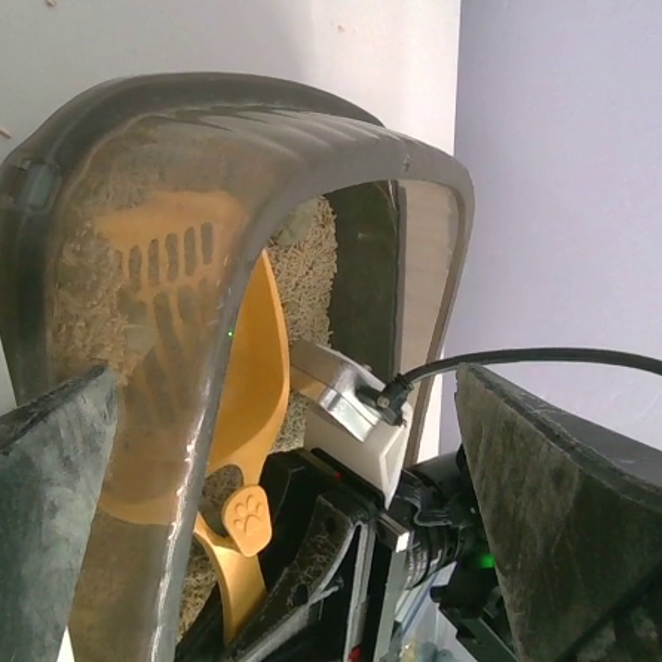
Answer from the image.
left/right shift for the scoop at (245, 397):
left: 18 mm
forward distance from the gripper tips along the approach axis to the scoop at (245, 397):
49 mm
